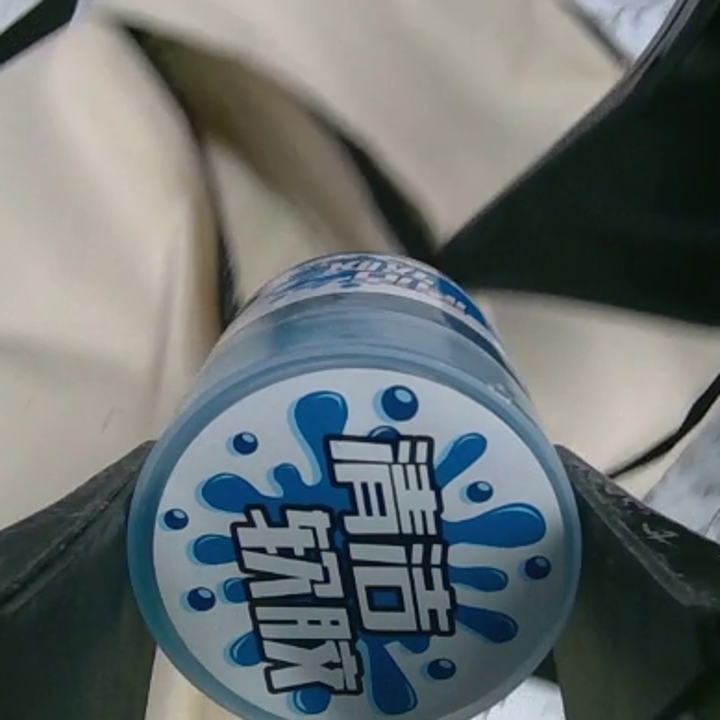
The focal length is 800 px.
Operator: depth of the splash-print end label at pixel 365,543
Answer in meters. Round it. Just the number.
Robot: 0.11
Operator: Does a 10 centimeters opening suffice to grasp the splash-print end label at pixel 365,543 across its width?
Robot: yes
